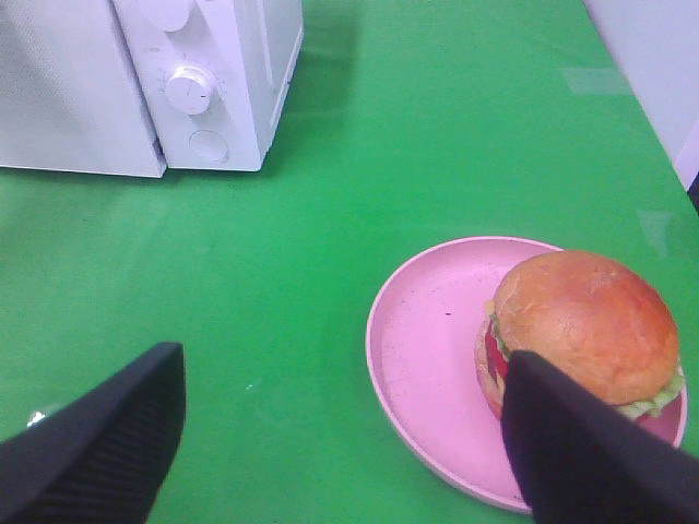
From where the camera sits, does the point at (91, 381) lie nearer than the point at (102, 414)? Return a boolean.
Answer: false
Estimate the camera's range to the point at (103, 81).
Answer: around 460 mm
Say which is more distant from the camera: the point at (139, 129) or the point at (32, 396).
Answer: the point at (139, 129)
